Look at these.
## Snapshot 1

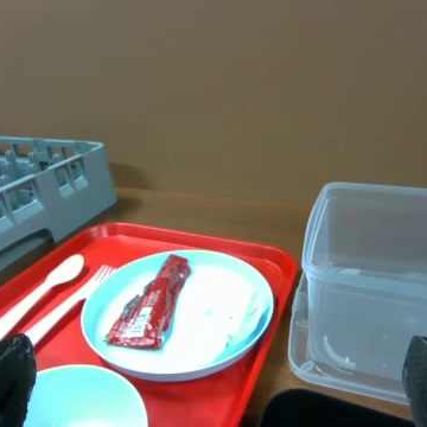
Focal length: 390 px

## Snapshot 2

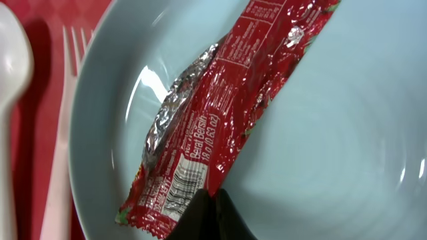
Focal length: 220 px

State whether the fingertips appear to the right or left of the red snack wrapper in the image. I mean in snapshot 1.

right

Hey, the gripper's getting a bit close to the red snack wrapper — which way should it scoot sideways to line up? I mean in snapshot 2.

right

